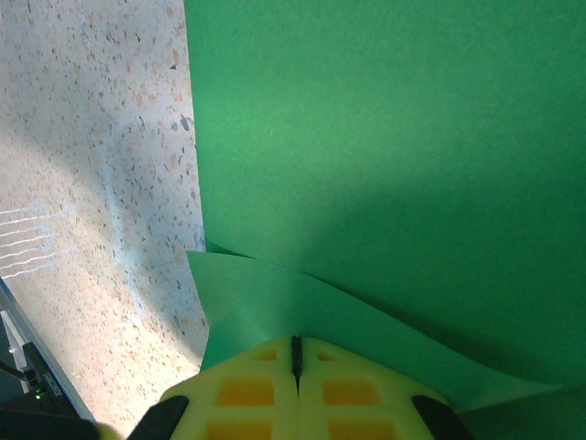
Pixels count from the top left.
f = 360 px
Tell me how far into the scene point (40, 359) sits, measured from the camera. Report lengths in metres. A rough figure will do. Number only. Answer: 0.42
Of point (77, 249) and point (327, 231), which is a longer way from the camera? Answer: point (77, 249)
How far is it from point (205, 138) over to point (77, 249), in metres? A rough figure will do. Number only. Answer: 0.16
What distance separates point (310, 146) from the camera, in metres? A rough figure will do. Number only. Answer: 0.08
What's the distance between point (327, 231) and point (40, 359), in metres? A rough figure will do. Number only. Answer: 0.49
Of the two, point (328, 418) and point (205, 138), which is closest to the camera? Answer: point (328, 418)
